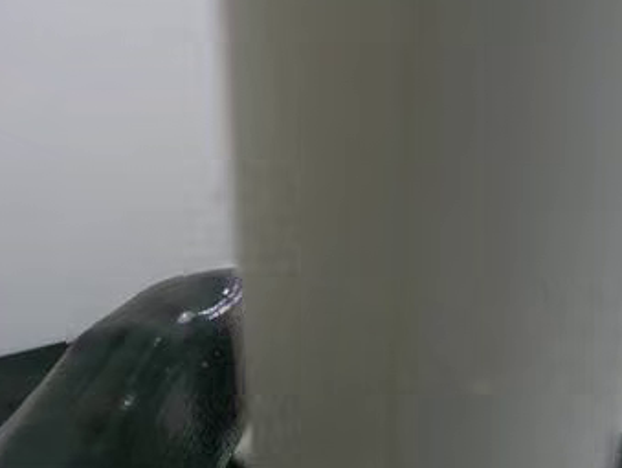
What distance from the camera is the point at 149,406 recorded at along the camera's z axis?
68 mm

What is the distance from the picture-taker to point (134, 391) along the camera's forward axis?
0.069 metres

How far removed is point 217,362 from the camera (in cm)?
7.6

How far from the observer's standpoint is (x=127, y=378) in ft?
0.228

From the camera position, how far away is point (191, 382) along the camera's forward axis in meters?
0.073

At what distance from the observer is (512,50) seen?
0.056 m

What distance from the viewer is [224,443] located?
78 millimetres

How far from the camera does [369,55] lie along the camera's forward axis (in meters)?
0.060

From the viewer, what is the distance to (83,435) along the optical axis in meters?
0.064
